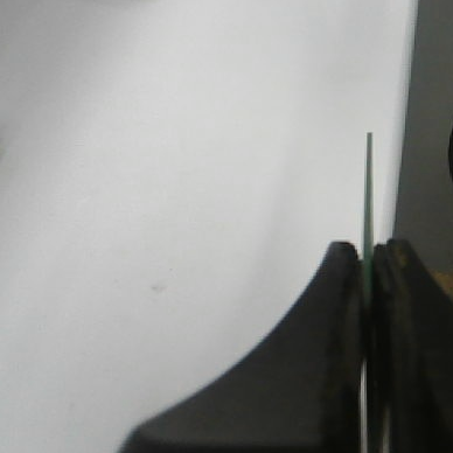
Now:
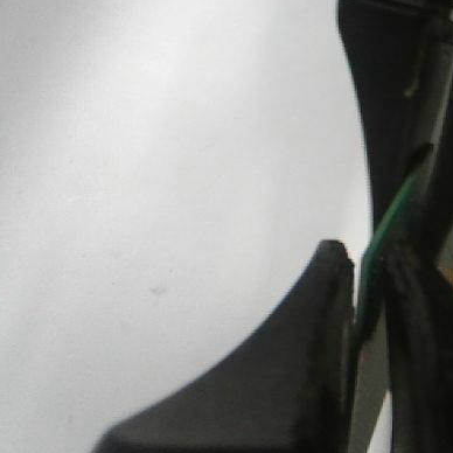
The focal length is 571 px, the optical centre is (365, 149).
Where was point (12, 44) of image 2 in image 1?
[34, 55]
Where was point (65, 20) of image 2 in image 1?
[84, 33]
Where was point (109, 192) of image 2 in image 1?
[121, 193]
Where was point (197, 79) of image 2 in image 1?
[205, 90]
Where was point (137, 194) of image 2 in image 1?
[147, 196]
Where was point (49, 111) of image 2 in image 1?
[68, 118]
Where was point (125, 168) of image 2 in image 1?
[137, 172]
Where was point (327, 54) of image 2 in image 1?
[327, 66]
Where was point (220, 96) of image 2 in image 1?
[226, 105]
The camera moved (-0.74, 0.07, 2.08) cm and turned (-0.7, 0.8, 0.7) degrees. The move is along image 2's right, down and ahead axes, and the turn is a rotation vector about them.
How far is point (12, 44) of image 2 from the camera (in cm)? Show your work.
Same point in image 1: (34, 55)
Lens distortion: small
With the camera's turn undone = (34, 55) rotated by (0.7, -0.8, -0.7) degrees = (21, 51)
Parallax in x = 21 - 12 = 9 px, too small to triangulate
Depth by eye ~ 32.4 cm
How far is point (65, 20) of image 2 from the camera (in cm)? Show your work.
Same point in image 1: (84, 33)
Lens distortion: small
With the camera's turn undone = (84, 33) rotated by (0.7, -0.8, -0.7) degrees = (72, 28)
Parallax in y = 28 - 20 = 8 px, too small to triangulate
Depth by eye ~ 33.9 cm
